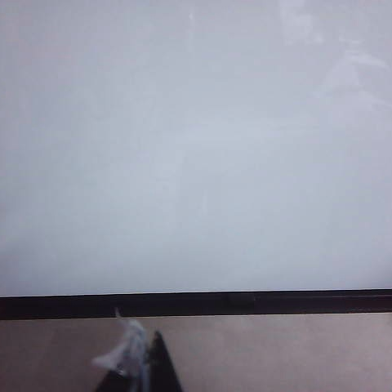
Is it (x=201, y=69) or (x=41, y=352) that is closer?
(x=201, y=69)

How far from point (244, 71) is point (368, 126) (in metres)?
0.15

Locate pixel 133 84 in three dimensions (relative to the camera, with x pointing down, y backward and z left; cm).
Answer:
(-11.5, -38.0, 6.4)

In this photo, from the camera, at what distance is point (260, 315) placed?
1.489 feet

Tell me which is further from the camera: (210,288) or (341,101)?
(210,288)

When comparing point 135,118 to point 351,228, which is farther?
point 351,228

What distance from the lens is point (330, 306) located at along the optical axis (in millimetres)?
467

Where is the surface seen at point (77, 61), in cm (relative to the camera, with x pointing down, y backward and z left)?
(-13.5, -37.0, 11.9)

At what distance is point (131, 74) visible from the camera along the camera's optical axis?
37.6 centimetres

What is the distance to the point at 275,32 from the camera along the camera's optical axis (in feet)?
1.20

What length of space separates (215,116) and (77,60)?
15.1cm

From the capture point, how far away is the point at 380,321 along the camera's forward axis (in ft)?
1.45

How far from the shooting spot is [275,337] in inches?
16.57

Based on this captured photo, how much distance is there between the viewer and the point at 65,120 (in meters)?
0.39

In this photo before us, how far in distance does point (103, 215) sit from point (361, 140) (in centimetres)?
30.1

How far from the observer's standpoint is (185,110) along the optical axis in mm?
391

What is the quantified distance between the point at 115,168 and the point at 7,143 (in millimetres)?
119
